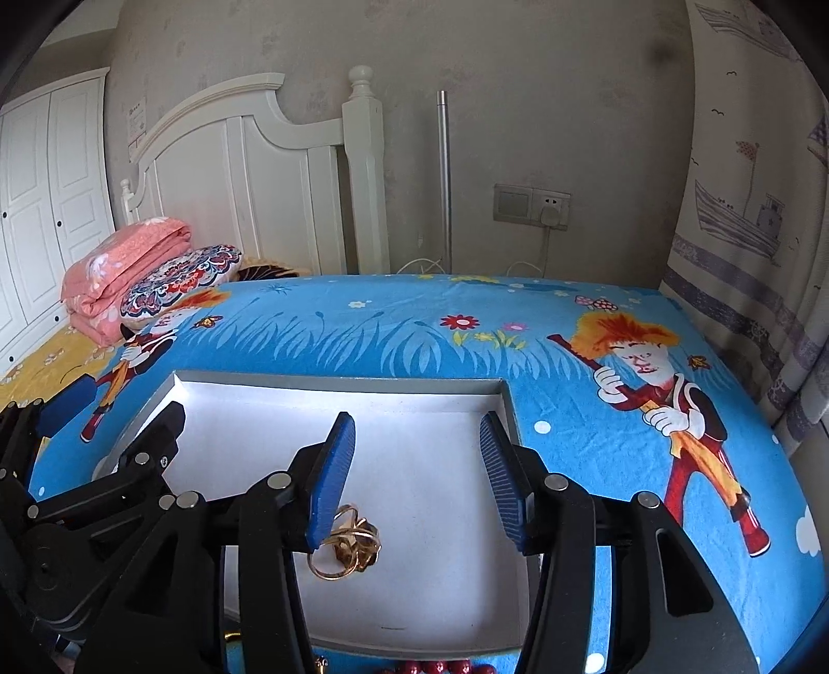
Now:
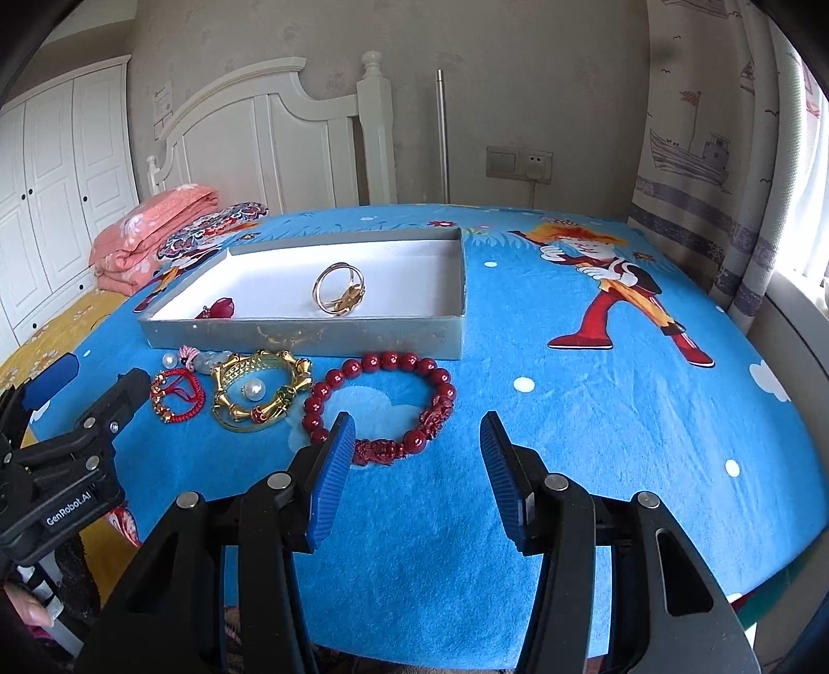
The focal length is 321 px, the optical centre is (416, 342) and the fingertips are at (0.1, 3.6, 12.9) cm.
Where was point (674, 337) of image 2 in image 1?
[742, 520]
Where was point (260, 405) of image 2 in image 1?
out of view
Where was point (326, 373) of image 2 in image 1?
out of view
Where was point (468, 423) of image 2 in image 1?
out of view
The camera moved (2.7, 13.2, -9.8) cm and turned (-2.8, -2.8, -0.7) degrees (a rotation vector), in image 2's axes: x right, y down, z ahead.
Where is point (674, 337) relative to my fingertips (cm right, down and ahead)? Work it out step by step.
Same point in image 1: (742, 520)
Lens distortion: too large to triangulate
Depth by eye ≈ 20.2 cm
Right of the camera ≈ 21.4 cm
Down from the camera ≈ -0.5 cm
From the fingertips = (right, down, depth) - fingertips = (21.4, -0.5, 20.2) - (0.1, 3.6, 12.9) = (21.3, -4.1, 7.3) cm
Between the fingers? no
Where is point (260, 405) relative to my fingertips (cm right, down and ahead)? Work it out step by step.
Same point in image 1: out of view, so can't triangulate
Depth by eye ≈ 15.9 cm
Right of the camera ≈ -8.6 cm
Down from the camera ≈ 3.5 cm
From the fingertips = (right, down, depth) - fingertips = (-8.6, 3.5, 15.9) - (0.1, 3.6, 12.9) = (-8.7, -0.1, 3.0) cm
Between the fingers? no
